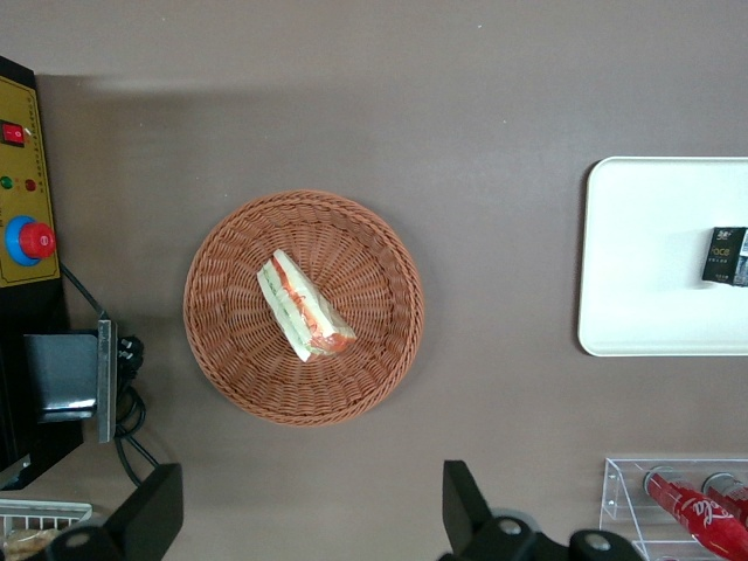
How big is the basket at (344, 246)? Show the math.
Real size ~ 28.8 cm
Opposite edges: (184, 308), (423, 308)
Size in the image = 423 - 184 = 239 px
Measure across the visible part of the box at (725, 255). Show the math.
Real size ~ 7.4 cm
Opposite edges: (725, 227), (725, 283)
Size in the image = 283 - 227 = 56 px
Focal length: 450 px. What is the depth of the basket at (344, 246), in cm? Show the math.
Depth = focal length * real size / size in the image = 450 * 28.8 / 239 = 54.2 cm
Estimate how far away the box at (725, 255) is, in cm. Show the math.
Depth = focal length * real size / size in the image = 450 * 7.4 / 56 = 59.5 cm
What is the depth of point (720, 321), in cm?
61.9
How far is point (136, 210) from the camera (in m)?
0.584
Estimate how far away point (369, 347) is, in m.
0.602
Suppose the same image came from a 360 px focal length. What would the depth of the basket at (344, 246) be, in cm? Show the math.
Depth = focal length * real size / size in the image = 360 * 28.8 / 239 = 43.4 cm
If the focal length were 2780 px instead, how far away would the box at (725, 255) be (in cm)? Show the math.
Depth = focal length * real size / size in the image = 2780 * 7.4 / 56 = 367.4 cm
